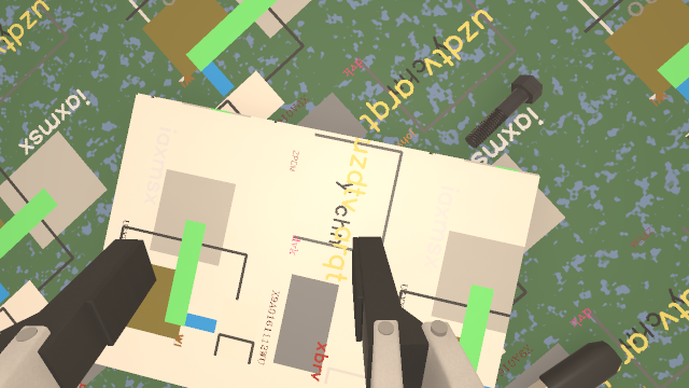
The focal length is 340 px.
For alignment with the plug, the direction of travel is right.
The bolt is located 147 mm from the end effector's fingertips.
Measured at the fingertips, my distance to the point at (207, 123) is 76 mm.
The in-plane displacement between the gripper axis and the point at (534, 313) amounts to 135 mm right and 44 mm down.
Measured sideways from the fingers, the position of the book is 10 mm right.
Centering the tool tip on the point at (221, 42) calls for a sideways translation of 26 mm left.
